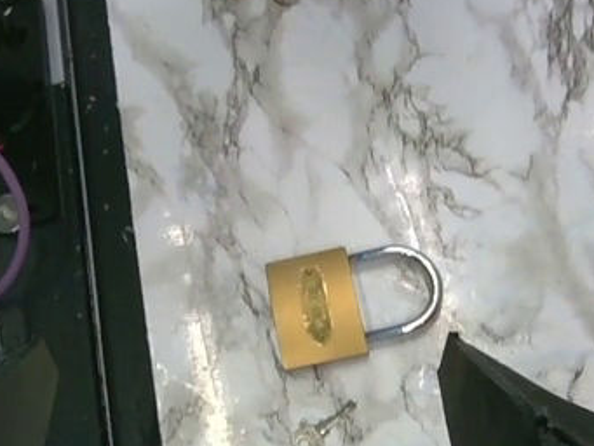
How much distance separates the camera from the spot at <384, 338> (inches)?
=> Approximately 15.7 inches.
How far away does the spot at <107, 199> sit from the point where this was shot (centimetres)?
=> 47.0 centimetres.
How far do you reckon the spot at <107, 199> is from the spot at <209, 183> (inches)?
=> They're about 2.9 inches apart.
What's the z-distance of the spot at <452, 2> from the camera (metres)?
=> Depth: 0.479 metres.
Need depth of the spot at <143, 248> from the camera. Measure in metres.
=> The depth is 0.447 metres.
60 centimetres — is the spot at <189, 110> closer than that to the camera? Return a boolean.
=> true
